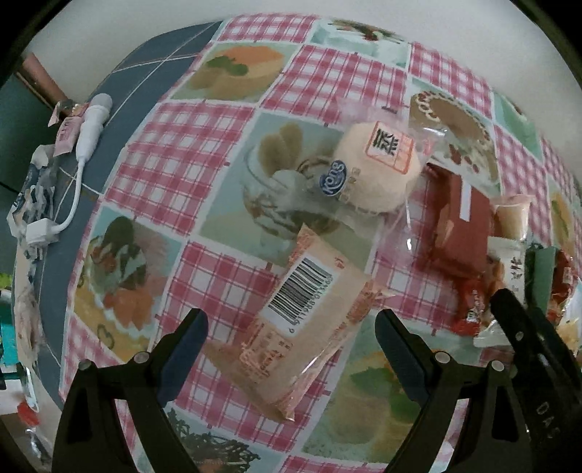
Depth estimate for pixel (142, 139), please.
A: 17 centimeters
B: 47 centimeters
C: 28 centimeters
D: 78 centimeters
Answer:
A: 17 centimeters
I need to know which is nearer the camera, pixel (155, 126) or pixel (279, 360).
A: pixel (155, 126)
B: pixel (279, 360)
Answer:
B: pixel (279, 360)
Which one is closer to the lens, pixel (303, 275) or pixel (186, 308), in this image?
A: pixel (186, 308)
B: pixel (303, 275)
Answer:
B: pixel (303, 275)
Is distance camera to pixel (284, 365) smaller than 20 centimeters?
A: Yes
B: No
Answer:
A: Yes
